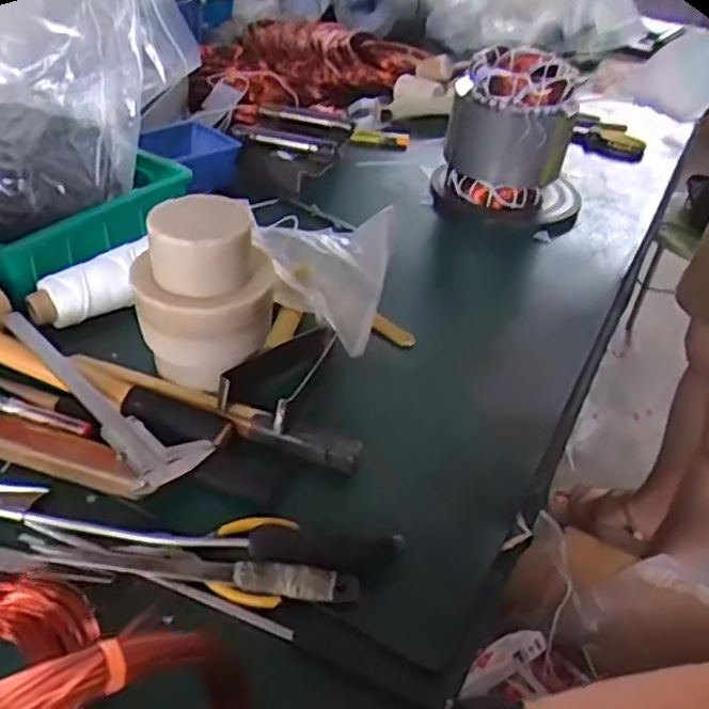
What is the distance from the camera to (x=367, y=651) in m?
0.461

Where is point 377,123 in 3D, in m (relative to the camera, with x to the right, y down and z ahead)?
(0.037, -0.371, 1.204)

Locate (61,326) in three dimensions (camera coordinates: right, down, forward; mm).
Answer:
(-271, -26, 693)

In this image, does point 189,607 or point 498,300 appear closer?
point 189,607

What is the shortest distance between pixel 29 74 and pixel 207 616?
22.62 inches

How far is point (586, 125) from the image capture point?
4.049ft

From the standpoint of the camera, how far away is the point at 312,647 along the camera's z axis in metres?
0.461

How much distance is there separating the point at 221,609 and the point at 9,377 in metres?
0.287

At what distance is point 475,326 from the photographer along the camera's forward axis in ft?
3.153

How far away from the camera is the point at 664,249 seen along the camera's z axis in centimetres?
206.4

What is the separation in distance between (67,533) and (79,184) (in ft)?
1.162

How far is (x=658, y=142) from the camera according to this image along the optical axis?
4.593ft

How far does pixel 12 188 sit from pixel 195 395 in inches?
10.71

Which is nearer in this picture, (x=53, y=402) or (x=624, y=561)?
(x=53, y=402)

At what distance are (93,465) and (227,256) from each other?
0.180 meters

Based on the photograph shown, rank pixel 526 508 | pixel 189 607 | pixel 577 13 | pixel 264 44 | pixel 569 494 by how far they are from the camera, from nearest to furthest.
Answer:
pixel 189 607 → pixel 526 508 → pixel 577 13 → pixel 264 44 → pixel 569 494

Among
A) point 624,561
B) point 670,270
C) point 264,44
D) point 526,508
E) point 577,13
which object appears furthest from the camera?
point 670,270

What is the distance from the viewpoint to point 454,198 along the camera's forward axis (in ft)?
3.286

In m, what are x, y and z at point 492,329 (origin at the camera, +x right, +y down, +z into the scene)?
(0.178, -0.032, 0.965)

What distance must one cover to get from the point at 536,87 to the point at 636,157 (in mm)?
425

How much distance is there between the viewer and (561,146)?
0.916 m

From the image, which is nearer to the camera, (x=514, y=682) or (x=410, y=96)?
(x=514, y=682)

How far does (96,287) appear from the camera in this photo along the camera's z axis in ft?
2.297
